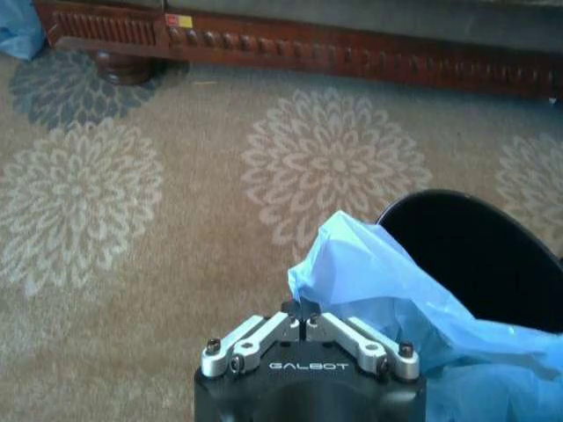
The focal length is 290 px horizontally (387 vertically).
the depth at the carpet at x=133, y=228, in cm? That's 54.3 centimeters.
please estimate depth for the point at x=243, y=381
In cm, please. Approximately 11.9 centimeters.
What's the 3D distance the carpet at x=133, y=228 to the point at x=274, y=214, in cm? About 27.0 centimeters, straight-line.
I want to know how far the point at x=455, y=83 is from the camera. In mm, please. The camera is 709 millimeters from the point at x=455, y=83.
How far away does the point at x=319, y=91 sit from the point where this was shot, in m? Its depth is about 0.796 meters.
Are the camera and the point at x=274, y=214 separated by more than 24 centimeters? yep
